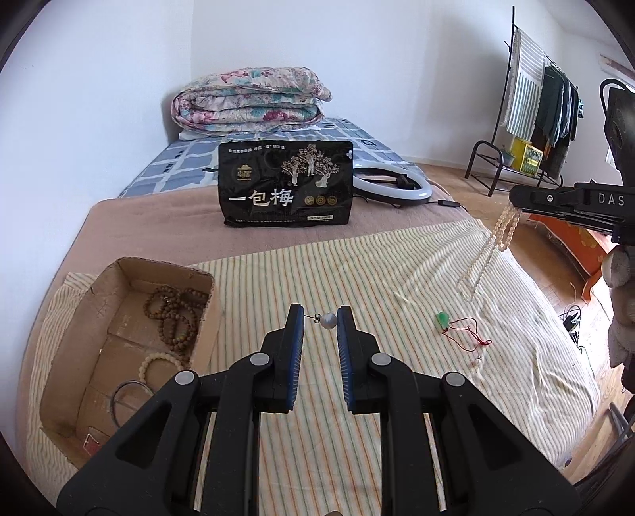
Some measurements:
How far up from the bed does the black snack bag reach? 135 mm.
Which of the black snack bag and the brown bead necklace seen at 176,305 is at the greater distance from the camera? The black snack bag.
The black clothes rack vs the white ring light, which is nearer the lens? The white ring light.
